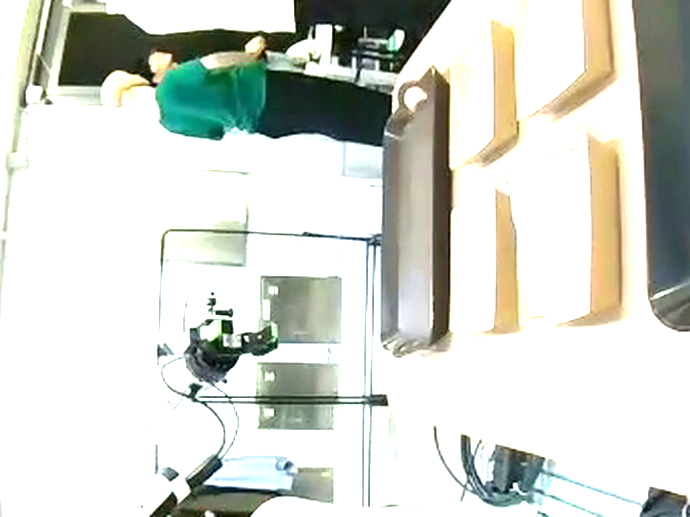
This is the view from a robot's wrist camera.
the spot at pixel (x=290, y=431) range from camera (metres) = 4.27
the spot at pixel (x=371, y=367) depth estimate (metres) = 4.45
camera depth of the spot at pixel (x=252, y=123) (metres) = 3.03
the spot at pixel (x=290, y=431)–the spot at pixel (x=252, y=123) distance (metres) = 2.02
